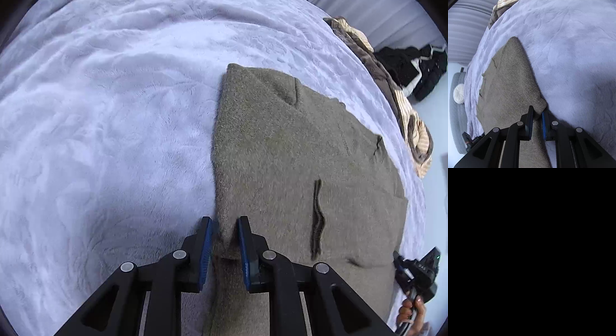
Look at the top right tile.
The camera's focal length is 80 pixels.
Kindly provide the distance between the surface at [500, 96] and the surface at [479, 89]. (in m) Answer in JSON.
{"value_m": 0.31}

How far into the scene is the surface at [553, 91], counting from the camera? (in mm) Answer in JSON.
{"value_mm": 87}

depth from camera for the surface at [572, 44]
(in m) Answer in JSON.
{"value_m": 0.07}

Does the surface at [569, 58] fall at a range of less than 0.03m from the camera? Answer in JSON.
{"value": false}

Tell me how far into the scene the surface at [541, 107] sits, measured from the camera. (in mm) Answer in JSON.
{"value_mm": 93}

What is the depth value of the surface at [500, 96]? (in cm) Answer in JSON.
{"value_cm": 16}

